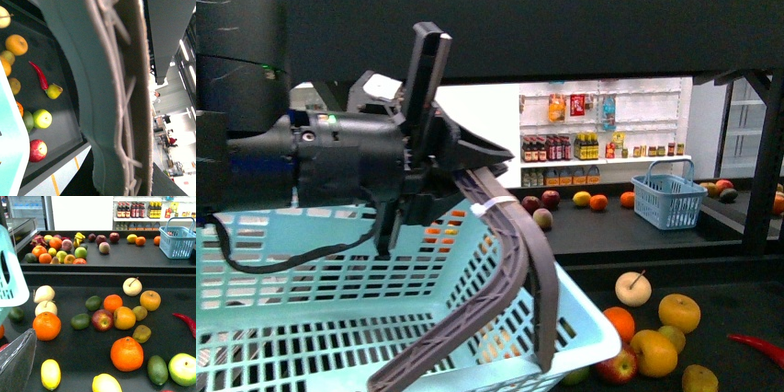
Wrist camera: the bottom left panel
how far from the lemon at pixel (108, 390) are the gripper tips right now 446 millimetres.
